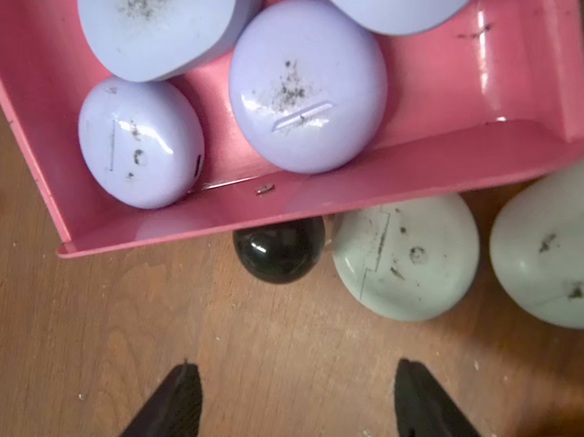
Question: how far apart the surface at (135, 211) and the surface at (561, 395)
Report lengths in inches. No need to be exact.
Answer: 7

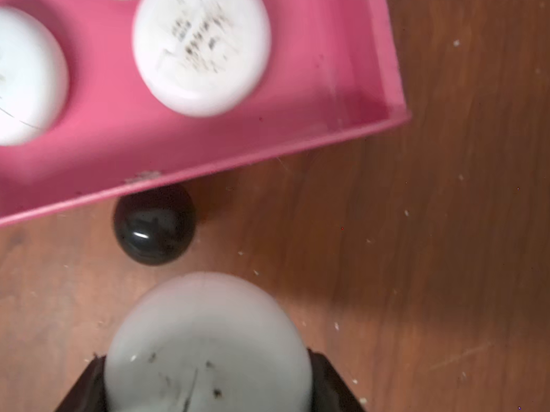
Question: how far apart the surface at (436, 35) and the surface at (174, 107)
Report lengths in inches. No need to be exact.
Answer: 4

